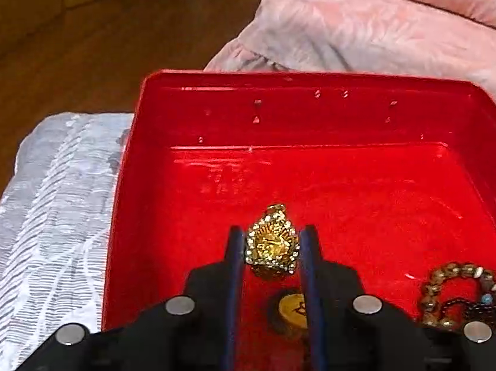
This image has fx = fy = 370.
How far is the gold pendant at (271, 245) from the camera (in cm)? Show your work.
Real size ≈ 2.8 cm
Opposite edges: (271, 205), (271, 279)
Size in pixels = 279 − 205 = 74 px
Distance = focal length × real size ÷ size in pixels = 370 × 2.8 ÷ 74 = 14.0 cm
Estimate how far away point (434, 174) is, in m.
0.271
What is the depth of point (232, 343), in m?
0.074
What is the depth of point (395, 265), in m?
0.208
